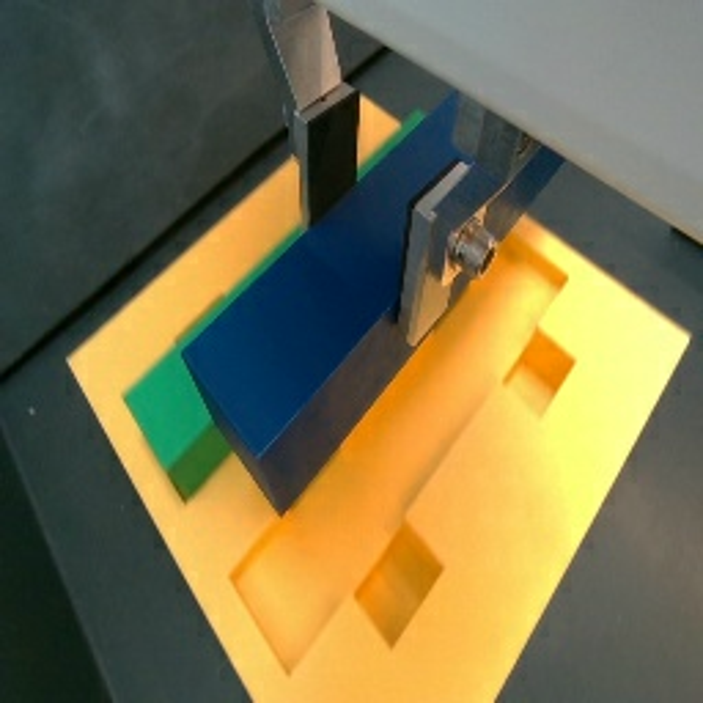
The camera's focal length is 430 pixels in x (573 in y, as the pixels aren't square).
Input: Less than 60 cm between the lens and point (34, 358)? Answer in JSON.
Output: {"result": true}
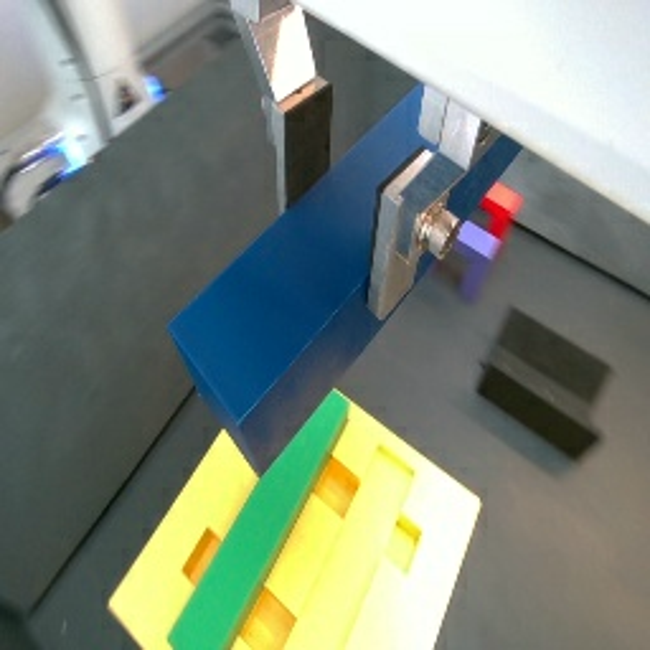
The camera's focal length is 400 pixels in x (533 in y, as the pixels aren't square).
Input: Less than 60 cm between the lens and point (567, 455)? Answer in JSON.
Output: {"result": true}
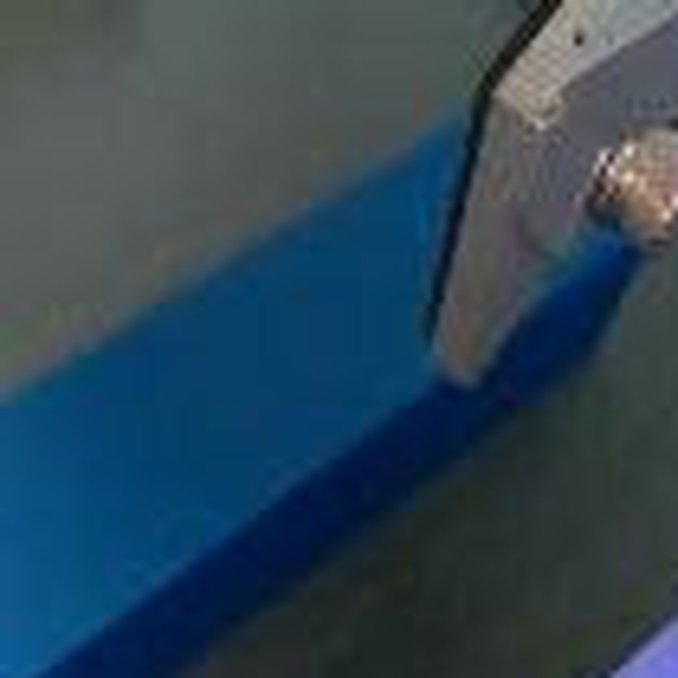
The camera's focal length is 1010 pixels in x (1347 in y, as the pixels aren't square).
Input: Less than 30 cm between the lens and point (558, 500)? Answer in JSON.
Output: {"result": true}
